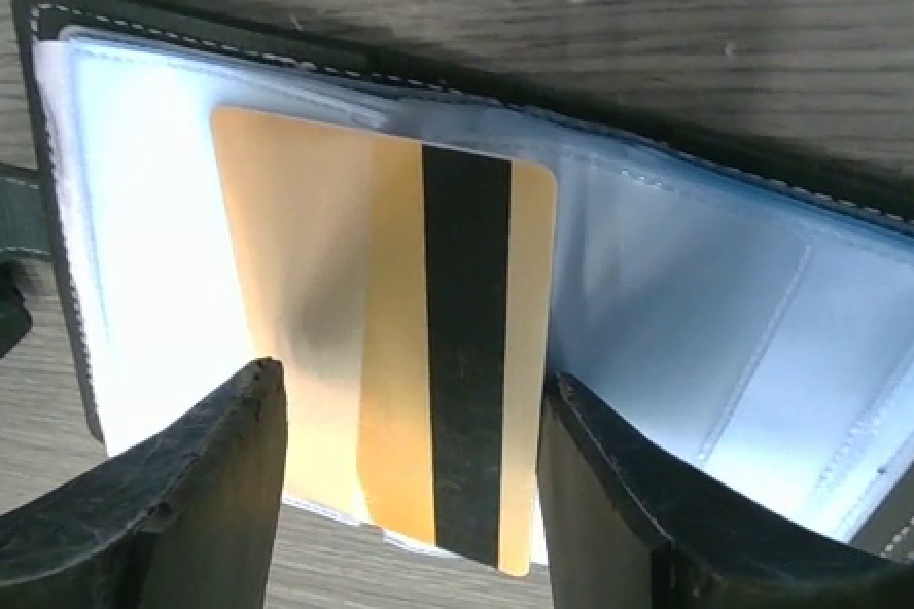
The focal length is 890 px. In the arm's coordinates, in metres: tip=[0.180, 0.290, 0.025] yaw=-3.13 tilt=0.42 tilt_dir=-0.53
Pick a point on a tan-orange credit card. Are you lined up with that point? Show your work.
Tan-orange credit card: pixel (394, 231)
Where the gripper would land: (413, 378)
Offset right in the image ≈ -0.004 m
Offset up in the image ≈ 0.029 m
Image right, in the arm's axes = (cos(yaw), sin(yaw)) = (cos(-3.13), sin(-3.13)) = (-1.000, -0.012)
Image up, in the arm's axes = (-sin(yaw), cos(yaw)) = (0.012, -1.000)
Move = offset right × image right + offset up × image up = -0.004 × (-1.000, -0.012) + 0.029 × (0.012, -1.000) = (0.004, -0.029) m
Goal = tip + move = (0.180, 0.290) + (0.004, -0.029) = (0.184, 0.261) m
Distance to move = √(0.004² + (-0.029)²) = 0.029 m
Lined up (within 0.02 m)? 0.029 ≥ 0.02, so no
